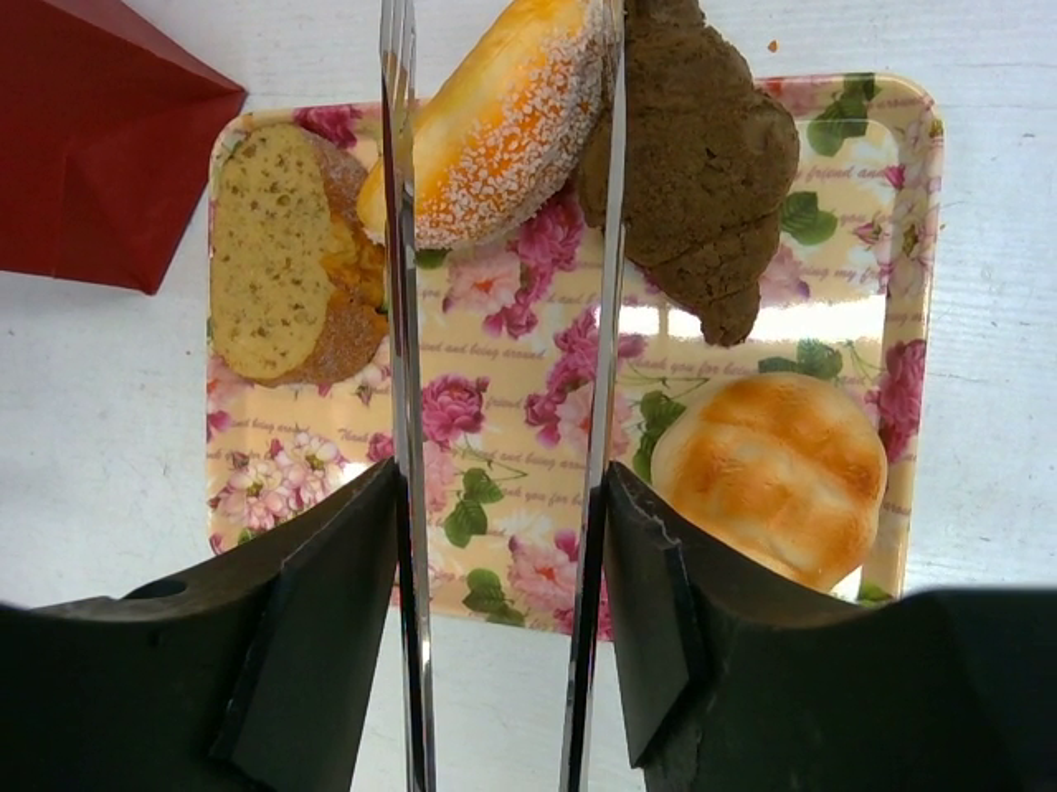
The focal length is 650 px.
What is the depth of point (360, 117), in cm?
27.7
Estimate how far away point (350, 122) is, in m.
0.28
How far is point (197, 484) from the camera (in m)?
0.33
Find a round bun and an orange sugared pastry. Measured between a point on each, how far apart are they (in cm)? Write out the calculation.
Round bun: at (772, 462), depth: about 20.3 cm
Orange sugared pastry: at (504, 127), depth: about 20.2 cm
Difference in the image plane: about 13.5 cm
Depth difference = 20.3 - 20.2 = 0.1 cm
Total distance = sqrt(difference in the image plane^2 + depth difference^2) = sqrt(13.5^2 + 0.1^2) = 13.5 cm
